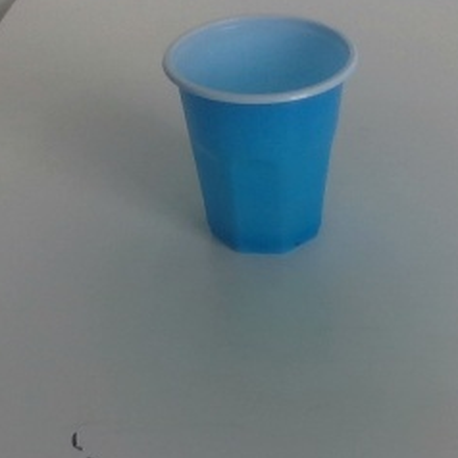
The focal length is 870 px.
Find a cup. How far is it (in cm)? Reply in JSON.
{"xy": [256, 133], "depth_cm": 32.6}
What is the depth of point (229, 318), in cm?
34.2
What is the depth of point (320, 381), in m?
0.314
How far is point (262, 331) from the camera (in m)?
0.336
